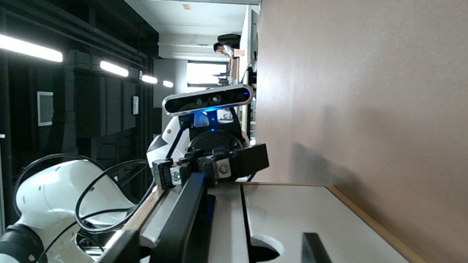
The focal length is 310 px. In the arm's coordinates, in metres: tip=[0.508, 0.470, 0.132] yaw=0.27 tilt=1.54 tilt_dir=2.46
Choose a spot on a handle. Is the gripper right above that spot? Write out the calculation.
Handle: pixel (183, 231)
Where the gripper would land: (464, 243)
Error right in the image ≈ 0.019 m, ignoring height (the point only appears left of the landing spot because of the viewpoint)
Error up in the image ≈ -0.006 m, ignoring height (the point only appears above the landing spot because of the viewpoint)
Image right, in the arm's axes = (cos(yaw), sin(yaw)) = (cos(0.27), sin(0.27)) = (0.964, 0.267)
Image up, in the arm's axes = (-sin(yaw), cos(yaw)) = (-0.267, 0.964)
Move = error right × image right + error up × image up = 0.019 × (0.964, 0.267) + (-0.006) × (-0.267, 0.964) = (0.020, -0.001) m
Target = tip + move = (0.508, 0.470) + (0.020, -0.001) = (0.528, 0.469) m
Length of the move = √(0.020² + (-0.001)²) = 0.02002 m
Lined up (within 0.02 m)? 0.02002 ≥ 0.02, so no
